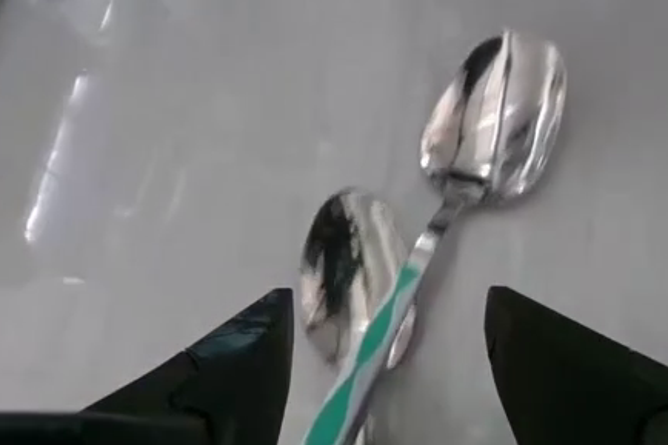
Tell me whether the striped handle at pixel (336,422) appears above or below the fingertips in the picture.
below
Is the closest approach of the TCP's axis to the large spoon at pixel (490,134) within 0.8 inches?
no
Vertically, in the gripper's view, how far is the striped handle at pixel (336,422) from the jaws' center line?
down: 1.9 inches
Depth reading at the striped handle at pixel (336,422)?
5.7 inches
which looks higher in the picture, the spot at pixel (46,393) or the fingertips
the fingertips
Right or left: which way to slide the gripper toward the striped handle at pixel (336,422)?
left
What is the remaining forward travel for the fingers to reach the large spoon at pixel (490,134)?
2.5 inches
